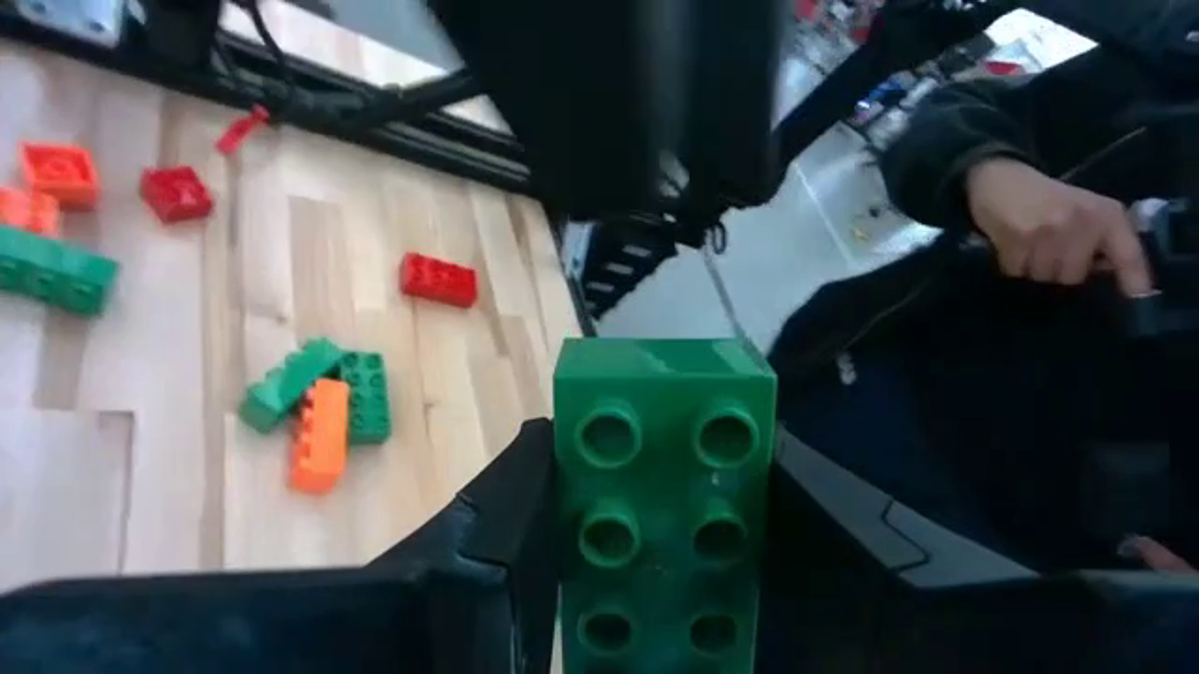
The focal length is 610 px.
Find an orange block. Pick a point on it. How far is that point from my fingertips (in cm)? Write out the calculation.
Where the fingertips would meet: at (660, 449), depth ≈ 11.0 cm
Orange block: at (323, 424), depth ≈ 37.1 cm
Ahead = object depth - fingertip depth = 37.1 - 11.0 = 26.1 cm
Right of the fingertips ≈ -18.3 cm
Down from the fingertips ≈ 3.1 cm
Total distance = sqrt(ahead^2 + right^2 + down^2) = sqrt(26.1^2 + (-18.3)^2 + 3.1^2) = 32.0 cm
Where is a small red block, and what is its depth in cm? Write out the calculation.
Pixel: (439, 281)
Edges: (401, 271), (476, 290)
Size in the image = sqrt((476 - 401)^2 + (290 - 271)^2) = 77 px
Actual size ≈ 6.4 cm
Distance = focal length * actual size / size in the image = 610 * 6.4 / 77 = 50.7 cm
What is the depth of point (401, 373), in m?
0.464
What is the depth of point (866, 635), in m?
0.063
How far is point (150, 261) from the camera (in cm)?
39.1
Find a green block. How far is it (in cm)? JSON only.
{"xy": [664, 403], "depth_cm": 8.4}
